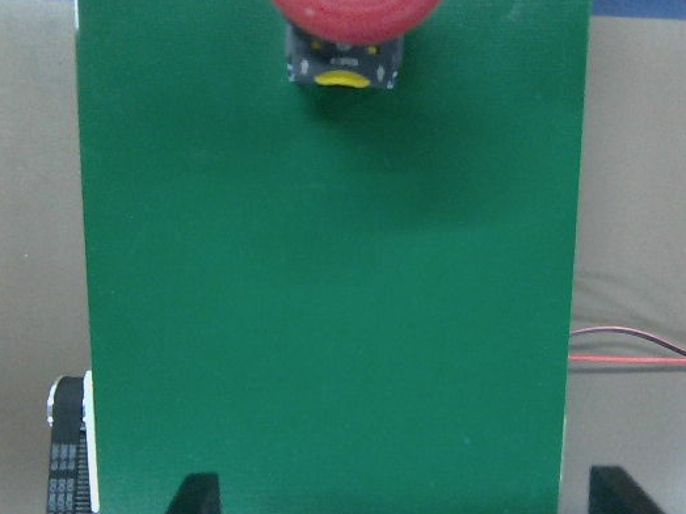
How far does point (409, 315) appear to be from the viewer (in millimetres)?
188

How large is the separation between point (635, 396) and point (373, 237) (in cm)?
16.4

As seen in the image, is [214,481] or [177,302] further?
[177,302]

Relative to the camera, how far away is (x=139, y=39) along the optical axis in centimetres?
17.5

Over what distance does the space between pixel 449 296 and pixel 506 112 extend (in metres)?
0.058

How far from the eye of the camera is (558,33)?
0.579 feet

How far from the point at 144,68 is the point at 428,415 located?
13.4 centimetres

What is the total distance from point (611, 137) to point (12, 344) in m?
0.267

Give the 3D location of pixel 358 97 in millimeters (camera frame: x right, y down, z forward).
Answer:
(5, -46, 179)

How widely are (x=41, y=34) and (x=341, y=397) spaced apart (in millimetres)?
185

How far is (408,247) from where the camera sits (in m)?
0.185

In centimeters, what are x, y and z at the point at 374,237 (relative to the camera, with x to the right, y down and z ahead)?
(1.0, -0.6, 18.5)

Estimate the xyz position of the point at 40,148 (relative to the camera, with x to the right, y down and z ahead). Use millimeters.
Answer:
(-122, -44, 249)

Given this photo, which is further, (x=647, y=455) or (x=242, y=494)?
(x=647, y=455)

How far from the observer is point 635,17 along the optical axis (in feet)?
0.814

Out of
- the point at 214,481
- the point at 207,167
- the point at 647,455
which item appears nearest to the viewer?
the point at 214,481

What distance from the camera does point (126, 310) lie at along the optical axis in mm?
185

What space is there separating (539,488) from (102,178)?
6.56 inches

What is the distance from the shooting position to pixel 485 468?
0.195 m

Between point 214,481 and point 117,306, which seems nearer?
point 214,481

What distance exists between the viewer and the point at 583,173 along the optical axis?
0.256m

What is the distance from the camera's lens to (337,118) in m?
0.179

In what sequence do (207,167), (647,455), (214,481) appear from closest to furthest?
(214,481) → (207,167) → (647,455)
